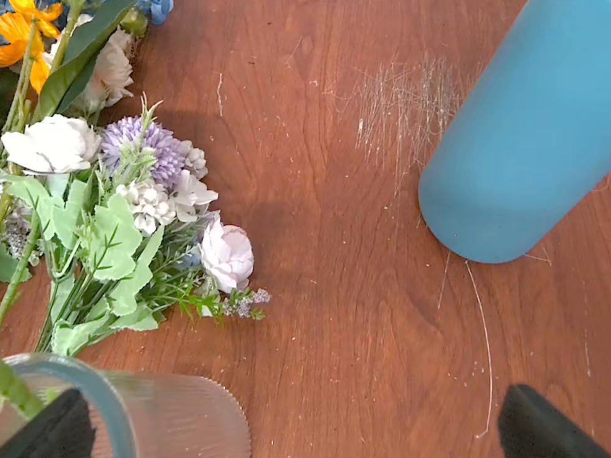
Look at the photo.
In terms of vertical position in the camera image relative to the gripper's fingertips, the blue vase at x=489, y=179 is further up.
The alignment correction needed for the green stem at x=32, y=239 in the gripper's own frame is 7.4 inches left and 3.6 inches down.
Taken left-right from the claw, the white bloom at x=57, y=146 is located 5.9 inches left.
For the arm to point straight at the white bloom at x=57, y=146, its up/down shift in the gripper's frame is 0.8 inches down.
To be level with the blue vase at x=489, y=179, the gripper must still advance 6.5 inches.
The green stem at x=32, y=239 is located 11.2 inches from the end effector's fingertips.
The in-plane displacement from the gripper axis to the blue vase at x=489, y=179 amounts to 4.9 inches right and 1.3 inches down.
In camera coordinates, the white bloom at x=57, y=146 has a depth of 10.7 inches.
